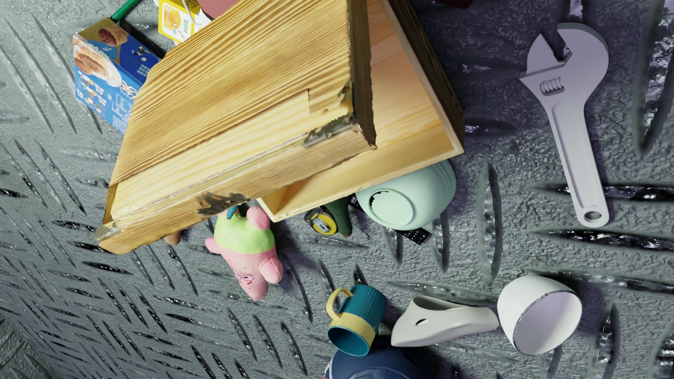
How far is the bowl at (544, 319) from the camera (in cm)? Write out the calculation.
Endpoints: (497, 312), (582, 312)
Actual span ≈ 12.3 cm
Apparent span = 582 - 497 = 85 px
Focal length ≈ 480 px
Depth = focal length · actual span / apparent span = 480 · 12.3 / 85 = 69.5 cm
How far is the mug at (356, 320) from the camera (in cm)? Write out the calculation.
Endpoints: (356, 284), (356, 356)
Actual span ≈ 13.5 cm
Apparent span = 356 - 284 = 72 px
Depth = focal length · actual span / apparent span = 480 · 13.5 / 72 = 90.0 cm
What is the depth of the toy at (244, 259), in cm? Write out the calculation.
Endpoints: (220, 213), (280, 281)
Actual span ≈ 17.5 cm
Apparent span = √((280 - 220)² + (281 - 213)²) = 91 px
Depth = focal length · actual span / apparent span = 480 · 17.5 / 91 = 92.3 cm
